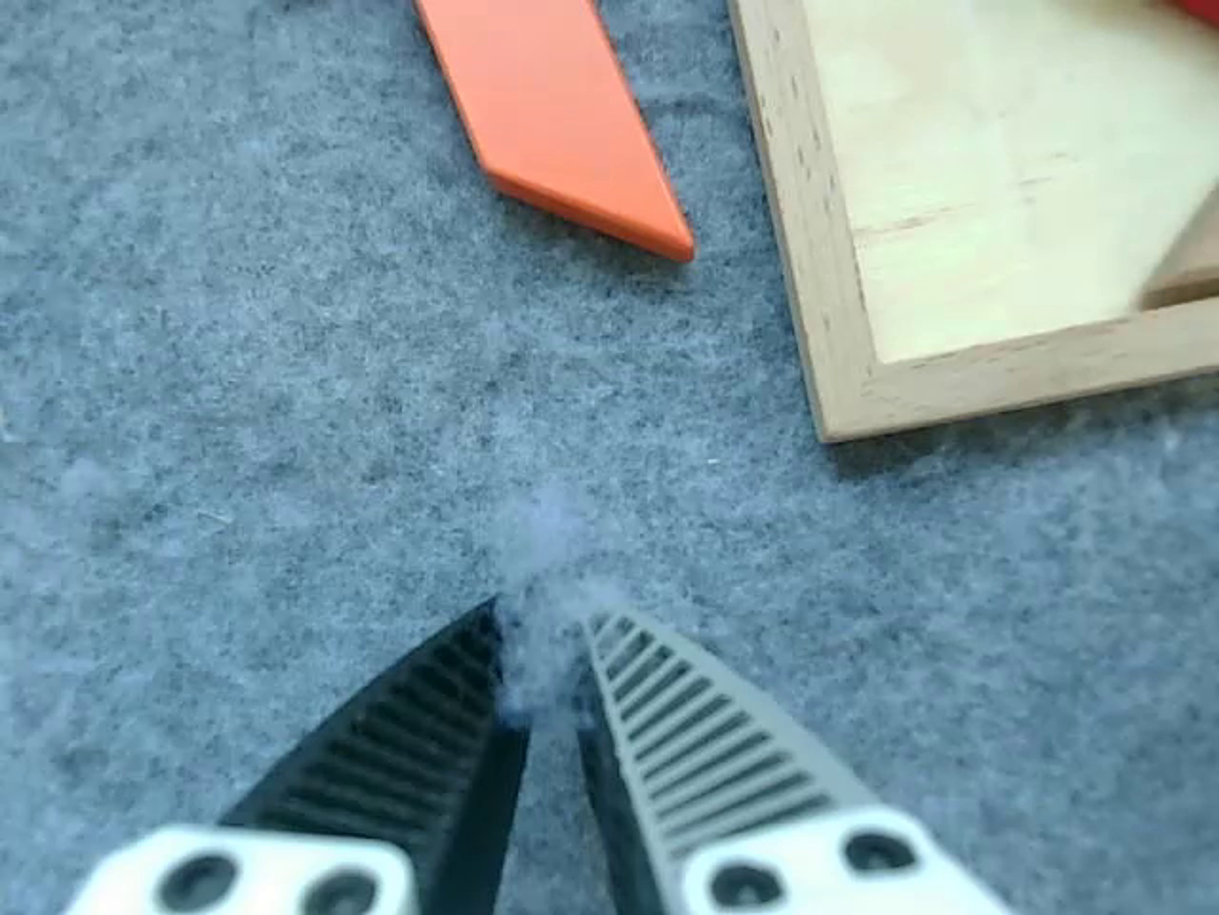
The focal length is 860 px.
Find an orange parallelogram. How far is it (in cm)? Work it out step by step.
Location: (555, 115)
Endpoints: (479, 161), (633, 95)
Size in the image = sqrt((633 - 479)^2 + (161 - 95)^2) = 168 px
Actual size ≈ 2.5 cm
Distance = focal length * actual size / size in the image = 860 * 2.5 / 168 = 12.8 cm
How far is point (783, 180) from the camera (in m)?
0.124
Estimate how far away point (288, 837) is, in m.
0.075
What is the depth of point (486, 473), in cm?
13.5
